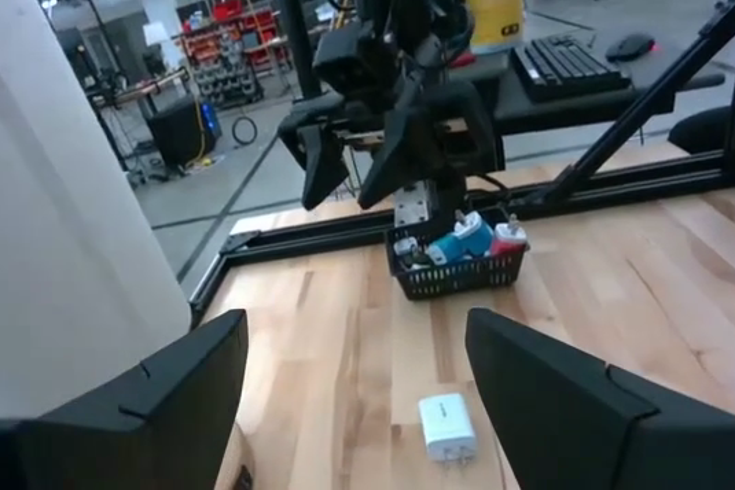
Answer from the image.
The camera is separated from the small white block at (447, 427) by 353 mm.
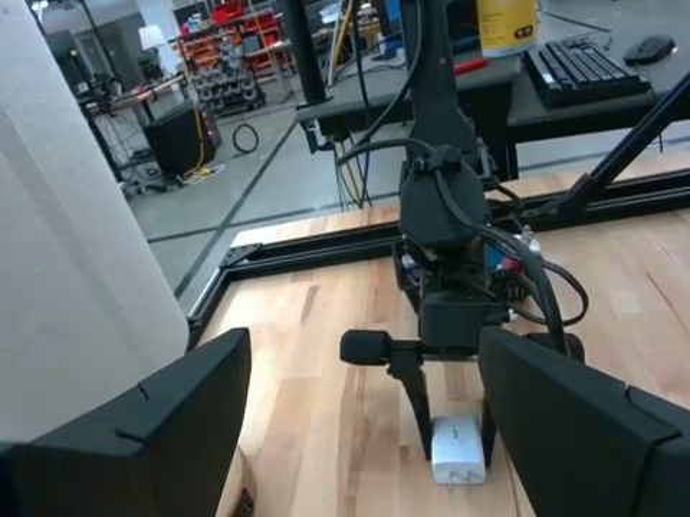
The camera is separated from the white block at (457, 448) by 352 mm.
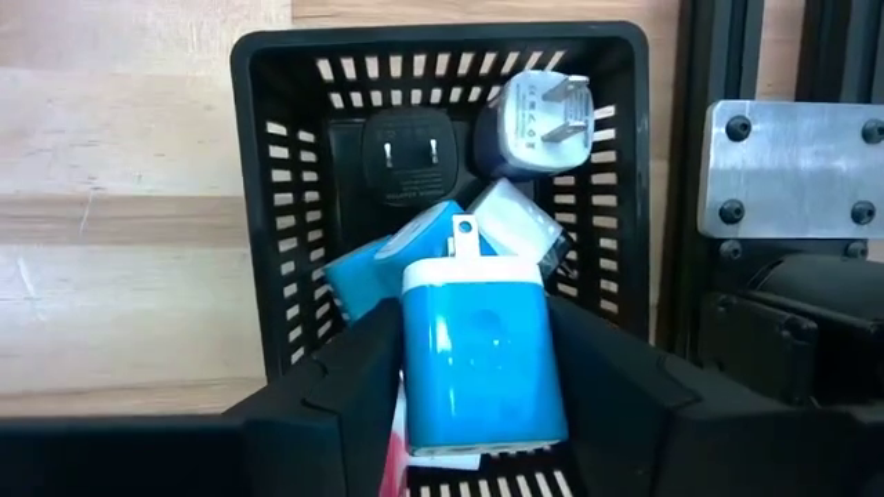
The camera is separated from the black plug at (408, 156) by 155 mm.
